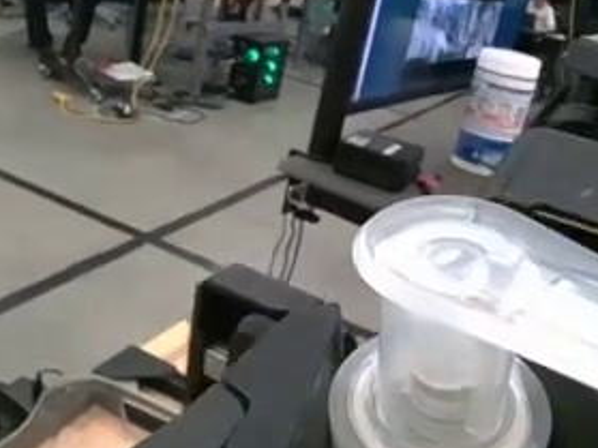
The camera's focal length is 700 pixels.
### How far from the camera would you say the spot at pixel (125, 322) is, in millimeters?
Around 2465 millimeters.

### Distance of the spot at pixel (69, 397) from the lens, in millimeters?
Around 678 millimeters.

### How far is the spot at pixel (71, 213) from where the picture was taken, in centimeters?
Around 314.6 centimeters.

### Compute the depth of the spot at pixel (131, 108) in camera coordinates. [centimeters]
Around 461.0 centimeters.

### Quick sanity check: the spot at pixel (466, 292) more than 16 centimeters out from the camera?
Nope.

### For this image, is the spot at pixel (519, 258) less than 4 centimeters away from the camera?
Nope.

